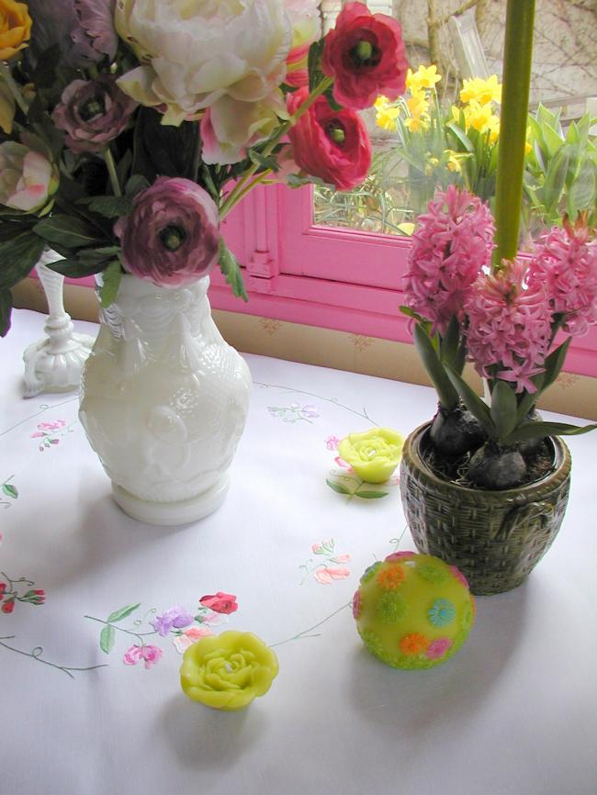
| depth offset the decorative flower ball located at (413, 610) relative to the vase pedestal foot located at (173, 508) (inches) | -6.4 |
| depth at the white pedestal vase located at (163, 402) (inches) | 39.5 |
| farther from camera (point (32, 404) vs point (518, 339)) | point (32, 404) |
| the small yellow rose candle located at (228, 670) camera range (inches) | 35.9 |
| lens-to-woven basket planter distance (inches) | 36.7 |
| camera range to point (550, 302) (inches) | 35.2 |
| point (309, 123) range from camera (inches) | 37.2 |
